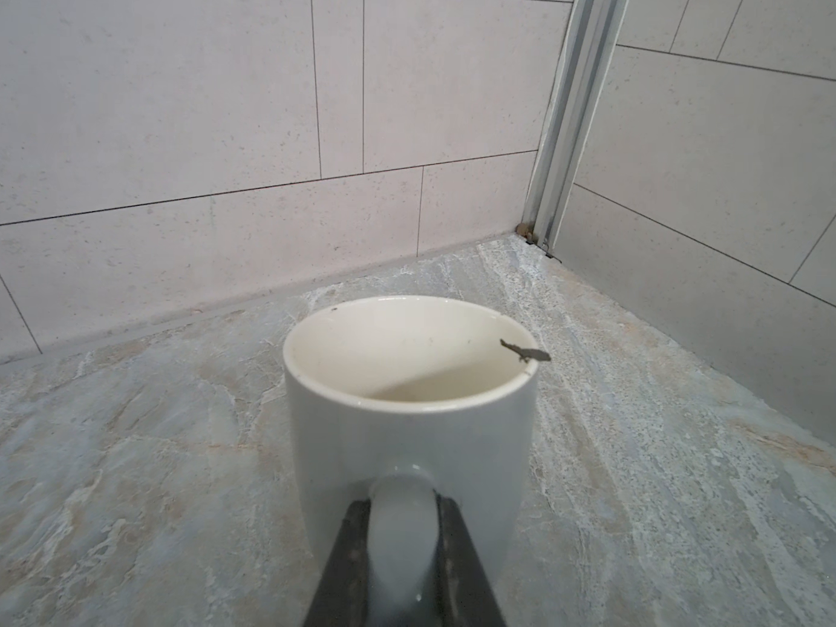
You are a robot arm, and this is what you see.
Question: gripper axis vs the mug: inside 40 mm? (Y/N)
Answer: Y

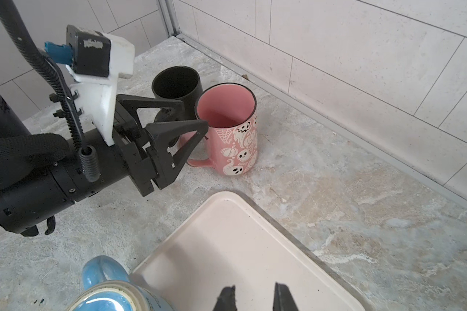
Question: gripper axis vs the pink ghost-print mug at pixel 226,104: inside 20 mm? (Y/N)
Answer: N

